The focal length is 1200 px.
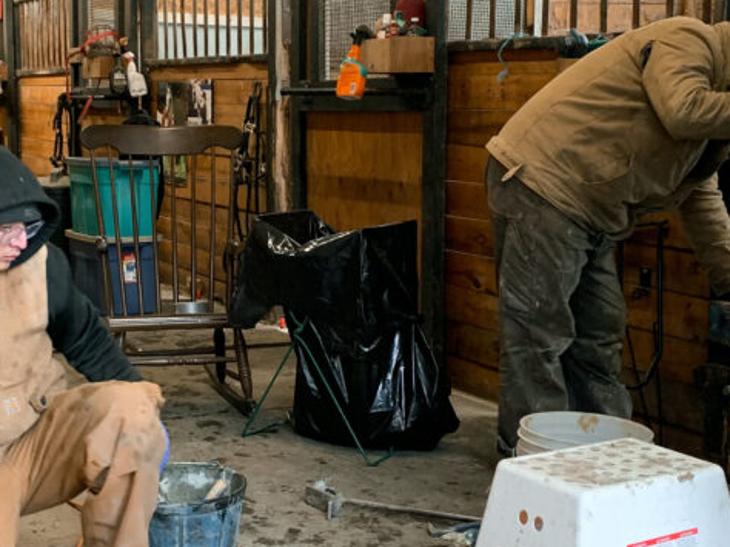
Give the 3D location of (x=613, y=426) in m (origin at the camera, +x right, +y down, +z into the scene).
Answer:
(0.59, 0.36, 2.92)

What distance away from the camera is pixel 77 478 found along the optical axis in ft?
7.83

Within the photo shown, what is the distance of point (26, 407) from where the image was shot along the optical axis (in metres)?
2.43

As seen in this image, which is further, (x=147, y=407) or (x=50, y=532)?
(x=50, y=532)

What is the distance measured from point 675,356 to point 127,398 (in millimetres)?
1833

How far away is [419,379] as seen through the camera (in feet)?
12.0

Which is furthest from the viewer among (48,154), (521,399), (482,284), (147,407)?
(48,154)

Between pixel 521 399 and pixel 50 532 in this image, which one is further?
pixel 521 399

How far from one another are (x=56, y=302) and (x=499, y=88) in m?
2.06

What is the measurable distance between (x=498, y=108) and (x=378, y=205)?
35.4 inches

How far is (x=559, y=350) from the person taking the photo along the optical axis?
3452mm

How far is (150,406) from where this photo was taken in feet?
7.91

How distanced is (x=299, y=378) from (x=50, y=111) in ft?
18.9

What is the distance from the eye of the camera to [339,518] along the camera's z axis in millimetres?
3091

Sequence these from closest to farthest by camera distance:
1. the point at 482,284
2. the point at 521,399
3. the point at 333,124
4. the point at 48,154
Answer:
the point at 521,399 → the point at 482,284 → the point at 333,124 → the point at 48,154

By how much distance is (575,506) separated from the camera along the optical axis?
1887 mm

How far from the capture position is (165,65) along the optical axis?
6.75 metres

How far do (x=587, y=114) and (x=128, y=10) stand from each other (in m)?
4.35

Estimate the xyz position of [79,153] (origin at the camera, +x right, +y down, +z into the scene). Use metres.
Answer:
(-1.93, -0.81, 7.96)

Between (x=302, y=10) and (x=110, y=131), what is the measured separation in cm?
143

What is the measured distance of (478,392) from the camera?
4379 millimetres

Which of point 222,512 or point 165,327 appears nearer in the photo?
point 222,512

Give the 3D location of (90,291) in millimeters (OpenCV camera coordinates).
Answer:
(-1100, 74, 4730)
